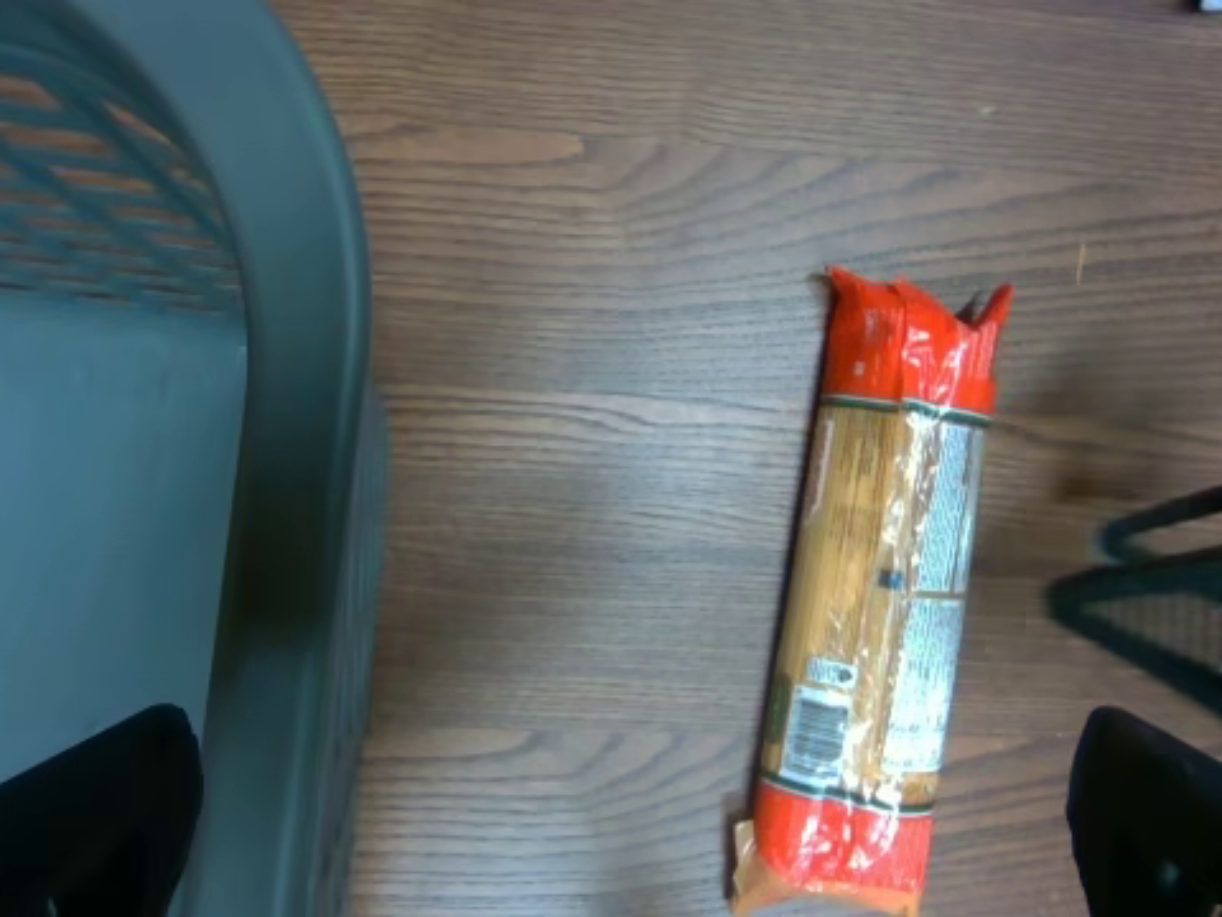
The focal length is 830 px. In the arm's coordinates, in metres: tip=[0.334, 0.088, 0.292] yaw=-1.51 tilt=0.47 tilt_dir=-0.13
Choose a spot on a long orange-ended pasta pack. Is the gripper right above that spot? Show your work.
Long orange-ended pasta pack: at (836, 836)
Spot straight below the gripper: (558, 531)
Offset right in the picture ≈ 0.128 m
Offset up in the picture ≈ -0.137 m
Picture right, in the arm's axes = (cos(yaw), sin(yaw)) = (cos(-1.51), sin(-1.51)) = (0.061, -0.998)
Picture up, in the arm's axes = (-sin(yaw), cos(yaw)) = (0.998, 0.061)
Move = offset right × picture right + offset up × picture up = 0.128 × (0.061, -0.998) + (-0.137) × (0.998, 0.061) = (-0.129, -0.136) m
Goal = tip + move = (0.334, 0.088) + (-0.129, -0.136) = (0.205, -0.048) m
Length of the move = √((-0.129)² + (-0.136)²) = 0.187 m
Lined up (within 0.02 m)? 0.187 ≥ 0.02, so no
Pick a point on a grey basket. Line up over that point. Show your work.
Grey basket: at (95, 424)
Spot straight below the gripper: (558, 531)
Offset right in the picture ≈ -0.203 m
Offset up in the picture ≈ 0.047 m
Picture right, in the arm's axes = (cos(yaw), sin(yaw)) = (cos(-1.51), sin(-1.51)) = (0.061, -0.998)
Picture up, in the arm's axes = (-sin(yaw), cos(yaw)) = (0.998, 0.061)
Move = offset right × picture right + offset up × picture up = -0.203 × (0.061, -0.998) + 0.047 × (0.998, 0.061) = (0.035, 0.205) m
Goal = tip + move = (0.334, 0.088) + (0.035, 0.205) = (0.369, 0.293) m
Length of the move = √(0.035² + 0.205²) = 0.208 m
Lined up to begin with (within 0.02 m)? 0.208 ≥ 0.02, so no
